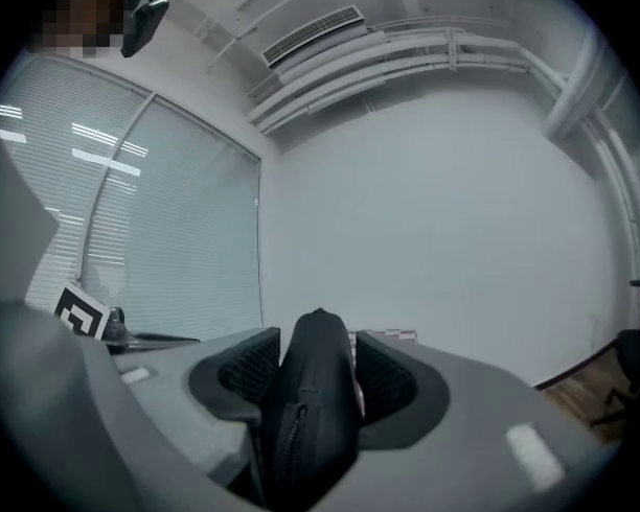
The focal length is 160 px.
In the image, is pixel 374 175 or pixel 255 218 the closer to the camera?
pixel 374 175

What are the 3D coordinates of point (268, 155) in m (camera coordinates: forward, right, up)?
(1.380, -0.519, 1.013)

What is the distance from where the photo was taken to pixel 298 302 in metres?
1.269

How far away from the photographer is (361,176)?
1.118 metres

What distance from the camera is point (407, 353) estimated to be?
0.067 m

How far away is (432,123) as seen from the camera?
864mm

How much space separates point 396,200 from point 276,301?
1197 mm

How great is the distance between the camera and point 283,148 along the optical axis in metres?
1.564

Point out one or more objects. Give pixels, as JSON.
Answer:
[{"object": "black zippered pouch", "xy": [315, 404]}]

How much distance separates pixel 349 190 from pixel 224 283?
3.629ft

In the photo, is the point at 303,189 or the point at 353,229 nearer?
the point at 353,229

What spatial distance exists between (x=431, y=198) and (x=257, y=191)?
4.354ft

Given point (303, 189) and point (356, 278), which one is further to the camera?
point (303, 189)

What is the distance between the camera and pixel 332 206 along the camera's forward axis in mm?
1213

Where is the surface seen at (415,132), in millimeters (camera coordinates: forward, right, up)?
(930, 752, 967)

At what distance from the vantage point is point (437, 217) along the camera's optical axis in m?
0.853

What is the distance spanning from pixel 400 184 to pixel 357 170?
355mm

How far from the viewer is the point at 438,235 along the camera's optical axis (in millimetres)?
845
